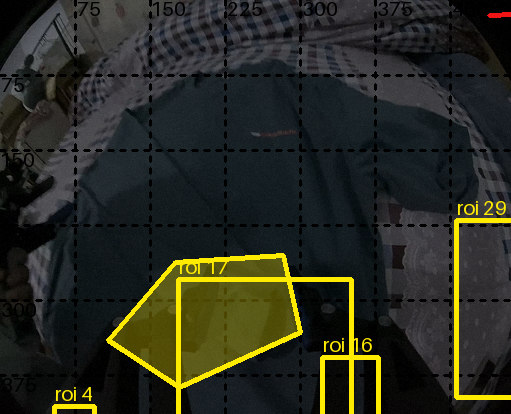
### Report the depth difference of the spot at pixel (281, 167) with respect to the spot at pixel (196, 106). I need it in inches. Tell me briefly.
Something like -3.5 inches.

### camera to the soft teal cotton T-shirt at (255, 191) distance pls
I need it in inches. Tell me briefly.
Looks like 7.8 inches.

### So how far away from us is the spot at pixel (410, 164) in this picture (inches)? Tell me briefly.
Its depth is about 6.6 inches.

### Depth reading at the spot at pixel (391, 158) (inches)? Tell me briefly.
6.8 inches.

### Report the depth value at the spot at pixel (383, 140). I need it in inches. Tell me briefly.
I'd say 7.1 inches.

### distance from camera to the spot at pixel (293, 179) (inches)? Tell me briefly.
7.6 inches or so.

